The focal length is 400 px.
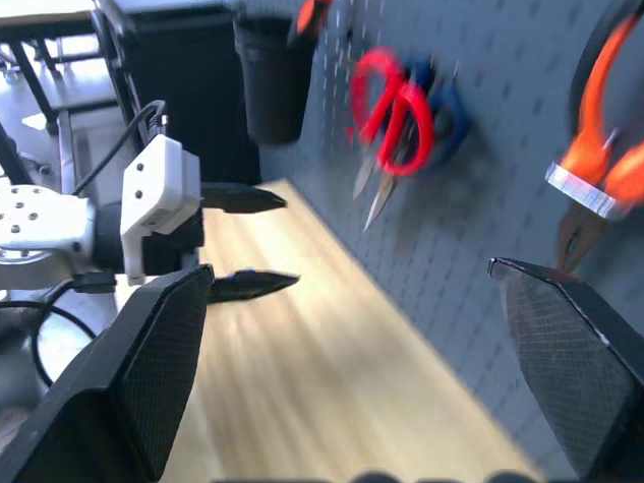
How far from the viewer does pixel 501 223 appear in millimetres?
290

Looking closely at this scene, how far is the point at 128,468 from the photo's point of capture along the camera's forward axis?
0.068 meters

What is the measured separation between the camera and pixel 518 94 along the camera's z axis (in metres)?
0.244

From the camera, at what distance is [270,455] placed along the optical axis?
346 millimetres

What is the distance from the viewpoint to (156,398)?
7.1 centimetres

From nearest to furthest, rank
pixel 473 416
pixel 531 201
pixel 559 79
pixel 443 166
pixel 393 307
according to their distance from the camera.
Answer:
pixel 559 79 < pixel 531 201 < pixel 443 166 < pixel 473 416 < pixel 393 307

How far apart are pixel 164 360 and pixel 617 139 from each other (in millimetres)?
230

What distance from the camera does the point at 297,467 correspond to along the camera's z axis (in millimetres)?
339

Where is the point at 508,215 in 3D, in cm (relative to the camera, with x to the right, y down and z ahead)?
(13.0, -1.9, 28.2)

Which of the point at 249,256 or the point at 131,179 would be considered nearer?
the point at 131,179

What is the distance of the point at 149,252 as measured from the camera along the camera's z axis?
0.827ft

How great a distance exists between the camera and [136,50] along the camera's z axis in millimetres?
654

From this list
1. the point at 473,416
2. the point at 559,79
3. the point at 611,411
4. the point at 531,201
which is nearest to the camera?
the point at 611,411

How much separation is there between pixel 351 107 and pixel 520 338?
1.182 ft

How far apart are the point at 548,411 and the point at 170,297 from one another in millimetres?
80

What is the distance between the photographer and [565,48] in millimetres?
212

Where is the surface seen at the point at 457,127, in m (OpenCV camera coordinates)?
(0.095, -0.080, 0.281)

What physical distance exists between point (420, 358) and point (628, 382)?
378 mm

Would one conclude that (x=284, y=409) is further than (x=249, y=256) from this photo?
No

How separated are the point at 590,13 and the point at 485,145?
0.314 ft

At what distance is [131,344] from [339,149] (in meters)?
0.435

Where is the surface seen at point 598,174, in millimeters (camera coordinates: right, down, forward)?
(135, -33, 196)

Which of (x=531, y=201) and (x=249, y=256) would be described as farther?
(x=249, y=256)
